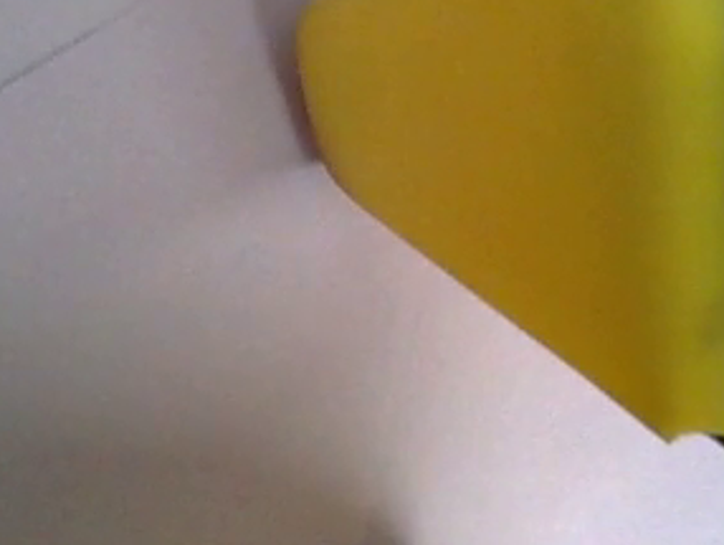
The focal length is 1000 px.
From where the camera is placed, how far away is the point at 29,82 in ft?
0.223

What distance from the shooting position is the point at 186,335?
0.255 ft

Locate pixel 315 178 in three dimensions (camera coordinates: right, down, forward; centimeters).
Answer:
(-0.4, -0.8, 8.2)

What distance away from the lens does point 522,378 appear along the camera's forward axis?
0.099 meters

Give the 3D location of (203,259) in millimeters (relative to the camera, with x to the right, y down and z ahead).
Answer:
(-12, -1, 77)

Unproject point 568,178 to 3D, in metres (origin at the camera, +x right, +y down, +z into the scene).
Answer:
(0.012, -0.005, 0.055)

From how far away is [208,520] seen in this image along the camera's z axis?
0.081 metres

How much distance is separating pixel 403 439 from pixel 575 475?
0.080 ft

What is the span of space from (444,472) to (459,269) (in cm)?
3.2

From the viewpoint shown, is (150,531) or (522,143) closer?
(522,143)

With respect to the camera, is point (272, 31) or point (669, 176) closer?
point (669, 176)

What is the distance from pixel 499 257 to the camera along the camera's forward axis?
2.54 inches

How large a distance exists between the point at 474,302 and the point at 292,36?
31 millimetres

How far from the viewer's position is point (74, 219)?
71 millimetres

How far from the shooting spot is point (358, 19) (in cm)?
6.7

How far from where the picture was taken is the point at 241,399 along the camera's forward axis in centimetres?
8.1

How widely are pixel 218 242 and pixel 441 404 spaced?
0.092ft

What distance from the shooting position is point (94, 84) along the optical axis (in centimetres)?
7.1

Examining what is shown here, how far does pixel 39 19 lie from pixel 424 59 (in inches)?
1.04

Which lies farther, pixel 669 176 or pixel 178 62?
pixel 178 62
